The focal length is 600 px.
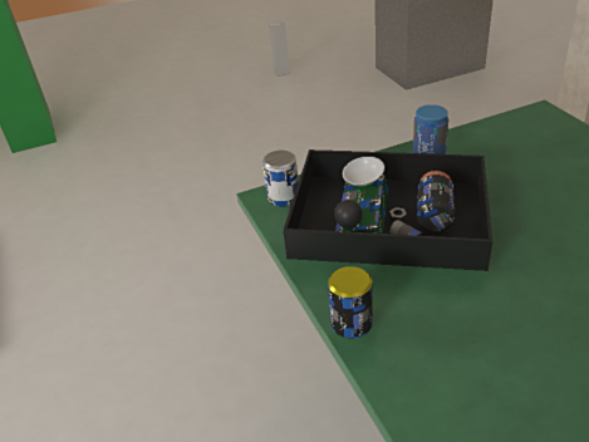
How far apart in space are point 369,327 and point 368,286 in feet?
0.313

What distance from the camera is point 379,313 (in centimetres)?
108.5

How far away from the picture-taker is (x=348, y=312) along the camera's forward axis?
3.275 feet

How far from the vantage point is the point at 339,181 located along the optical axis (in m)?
1.420

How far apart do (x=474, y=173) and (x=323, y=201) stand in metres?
0.352

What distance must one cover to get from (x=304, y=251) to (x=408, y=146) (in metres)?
0.491

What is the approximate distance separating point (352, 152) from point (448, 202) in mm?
277

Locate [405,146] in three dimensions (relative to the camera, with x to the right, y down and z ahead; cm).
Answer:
(28.4, -19.2, 152.4)

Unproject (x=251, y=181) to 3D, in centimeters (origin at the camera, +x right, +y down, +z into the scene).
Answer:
(-20.4, -19.2, 292.4)

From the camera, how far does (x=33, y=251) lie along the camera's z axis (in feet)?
8.662

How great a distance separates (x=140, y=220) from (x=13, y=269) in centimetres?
54.5

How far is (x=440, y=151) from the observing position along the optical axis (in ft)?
4.587

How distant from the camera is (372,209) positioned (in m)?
1.231

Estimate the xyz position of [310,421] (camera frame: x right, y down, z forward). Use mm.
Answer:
(52, 620, 1856)

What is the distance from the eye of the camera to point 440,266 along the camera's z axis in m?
1.160

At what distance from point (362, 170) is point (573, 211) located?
0.466 meters

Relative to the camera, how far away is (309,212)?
133.4cm

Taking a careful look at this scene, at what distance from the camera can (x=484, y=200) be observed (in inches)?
47.98
